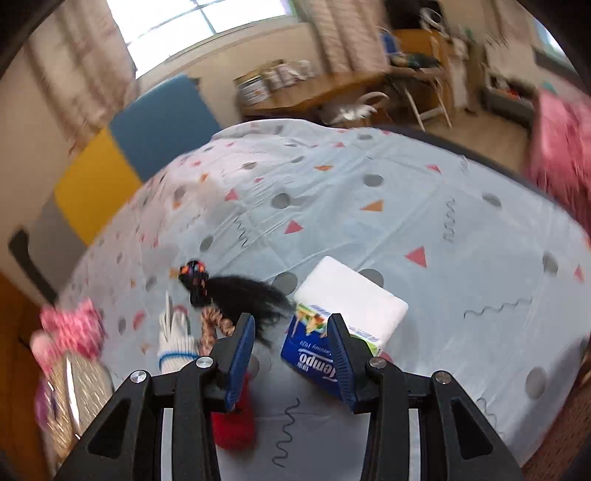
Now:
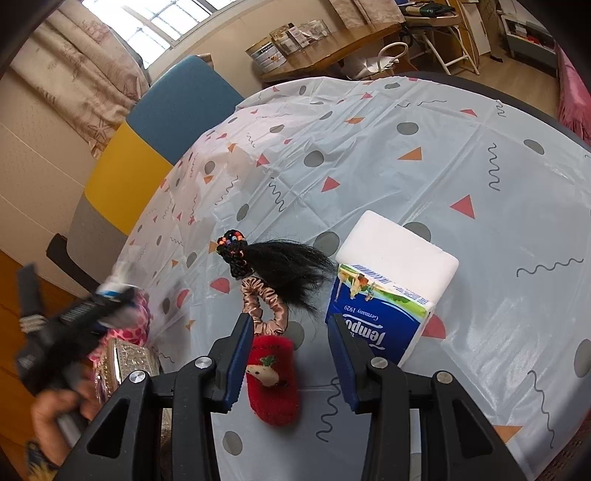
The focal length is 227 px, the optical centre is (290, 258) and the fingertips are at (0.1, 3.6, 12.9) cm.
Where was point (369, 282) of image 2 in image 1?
[324, 321]
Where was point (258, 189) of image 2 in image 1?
[224, 223]
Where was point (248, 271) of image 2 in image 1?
[207, 301]
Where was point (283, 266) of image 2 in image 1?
[243, 300]
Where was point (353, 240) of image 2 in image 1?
[311, 283]
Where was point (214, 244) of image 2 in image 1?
[175, 271]
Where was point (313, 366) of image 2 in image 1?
[267, 396]
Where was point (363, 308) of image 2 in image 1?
[318, 344]
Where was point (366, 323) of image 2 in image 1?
[321, 357]
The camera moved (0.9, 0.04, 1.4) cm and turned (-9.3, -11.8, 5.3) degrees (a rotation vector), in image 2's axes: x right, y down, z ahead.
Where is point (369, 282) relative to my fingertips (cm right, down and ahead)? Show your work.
In image 1: (324, 321)
Lens distortion: small
Corrected for the turn = (324, 321) rotated by (9.3, 11.8, -5.3) degrees = (376, 279)
Shift in x = 376 - 369 = 7 px, too small to triangulate
Depth by eye ≈ 14.5 cm
Right of the camera ≈ 5.3 cm
Down from the camera ≈ 1.6 cm
Offset = (right, down, depth) - fingertips = (5.3, 1.6, 14.5) - (0.1, 3.6, 12.9) = (5.2, -2.0, 1.6) cm
If I closed now, would that point be between the fingertips? no
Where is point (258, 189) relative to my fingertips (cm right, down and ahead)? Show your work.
In image 1: (224, 223)
Lens distortion: small
Corrected for the turn = (224, 223) rotated by (9.3, 11.8, -5.3) degrees = (266, 190)
Shift in x = 266 - 258 = 8 px, too small to triangulate
Depth by eye ≈ 33.8 cm
Right of the camera ≈ -5.0 cm
Down from the camera ≈ -10.6 cm
Offset = (right, down, depth) - fingertips = (-5.0, -10.6, 33.8) - (0.1, 3.6, 12.9) = (-5.1, -14.2, 20.9) cm
If I closed now, would that point be between the fingertips? no
